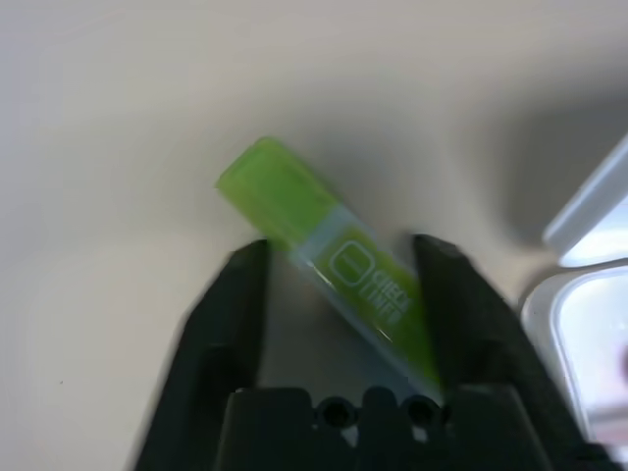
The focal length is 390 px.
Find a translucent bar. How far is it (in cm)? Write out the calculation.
Position in the image: (329, 268)
Edges: (240, 155), (430, 347)
Apparent size = √((430 - 240)² + (347 - 155)²) = 270 px
Real size ≈ 8.4 cm
Distance = focal length × real size / apparent size = 390 × 8.4 / 270 = 12.1 cm
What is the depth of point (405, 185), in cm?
13.3
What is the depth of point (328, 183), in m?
0.134
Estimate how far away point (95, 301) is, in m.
0.130
